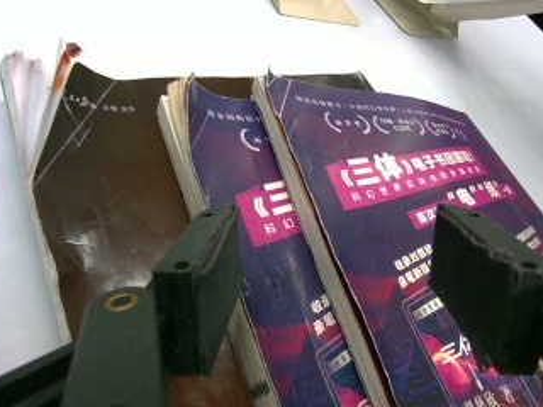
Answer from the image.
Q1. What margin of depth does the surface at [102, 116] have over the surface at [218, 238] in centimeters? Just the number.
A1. 8.1

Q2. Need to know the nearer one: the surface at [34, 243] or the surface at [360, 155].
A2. surface at [34, 243]

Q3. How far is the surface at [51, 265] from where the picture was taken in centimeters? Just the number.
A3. 12.2

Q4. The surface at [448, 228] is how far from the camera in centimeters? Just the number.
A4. 8.8

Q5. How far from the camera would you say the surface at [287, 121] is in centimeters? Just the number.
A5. 17.7

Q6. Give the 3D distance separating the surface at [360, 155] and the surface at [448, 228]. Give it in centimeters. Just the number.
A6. 10.2

